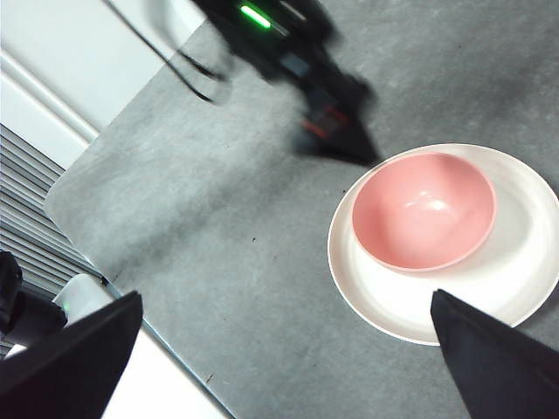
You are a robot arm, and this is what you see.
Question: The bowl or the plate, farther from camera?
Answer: the bowl

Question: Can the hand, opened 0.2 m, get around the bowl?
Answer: yes

